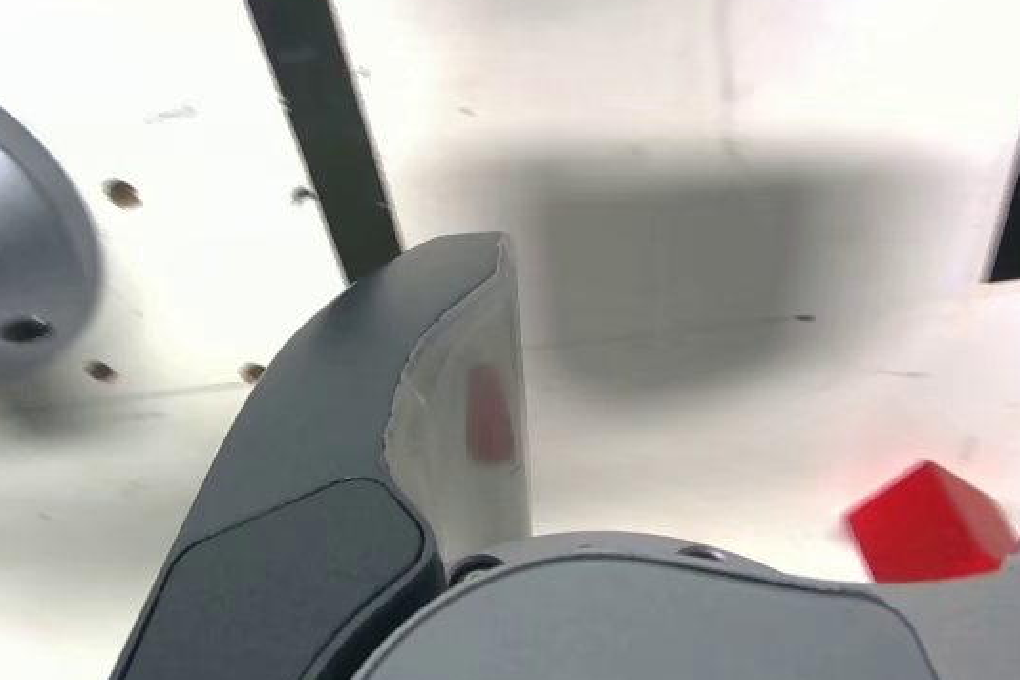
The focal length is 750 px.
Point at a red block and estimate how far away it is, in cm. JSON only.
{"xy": [929, 522], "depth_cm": 25.8}
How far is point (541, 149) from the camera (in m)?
0.197
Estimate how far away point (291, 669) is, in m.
0.061
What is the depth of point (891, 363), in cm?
24.2
